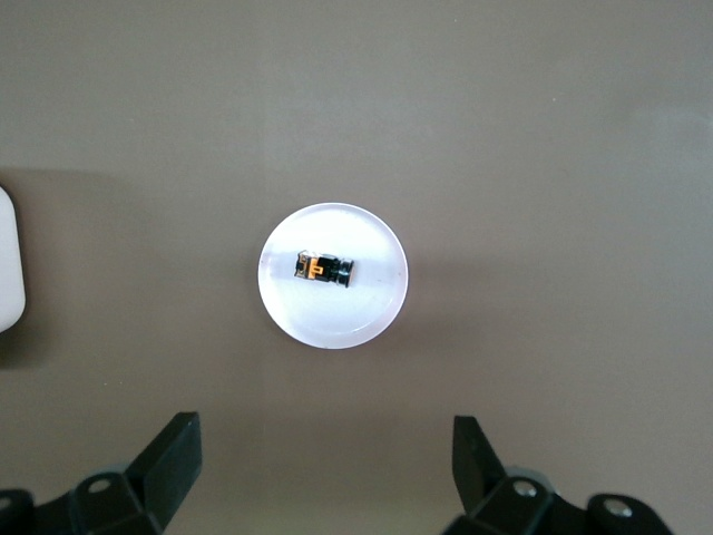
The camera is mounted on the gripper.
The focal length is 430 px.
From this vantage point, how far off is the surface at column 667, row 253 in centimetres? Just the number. 55
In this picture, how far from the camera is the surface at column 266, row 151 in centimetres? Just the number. 52
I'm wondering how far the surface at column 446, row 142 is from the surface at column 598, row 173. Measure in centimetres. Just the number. 20
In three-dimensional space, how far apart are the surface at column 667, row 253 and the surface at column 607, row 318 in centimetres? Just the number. 11
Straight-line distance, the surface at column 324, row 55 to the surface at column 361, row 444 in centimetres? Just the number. 50
